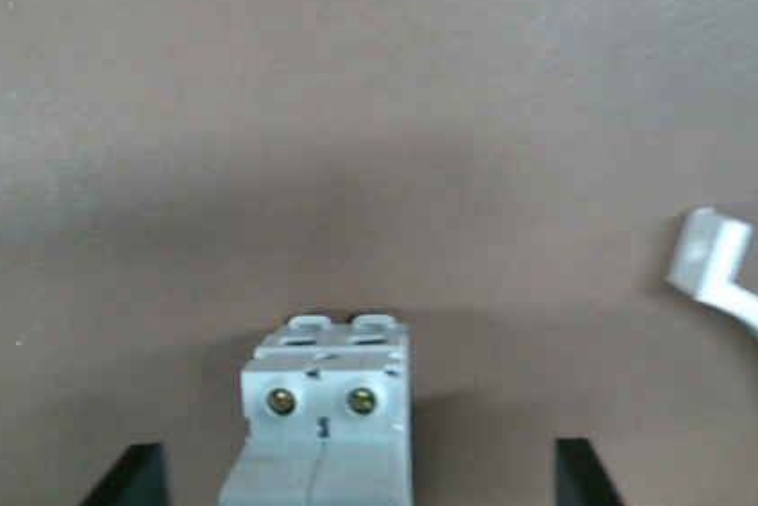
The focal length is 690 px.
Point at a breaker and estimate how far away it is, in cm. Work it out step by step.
Position in the image: (317, 497)
Edge pixels: (231, 472), (410, 472)
Size in the image = 410 − 231 = 179 px
Real size ≈ 3.6 cm
Depth = focal length × real size ÷ size in the image = 690 × 3.6 ÷ 179 = 13.9 cm
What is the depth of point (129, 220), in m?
0.188
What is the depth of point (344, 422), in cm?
14.8
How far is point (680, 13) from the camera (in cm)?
17.6
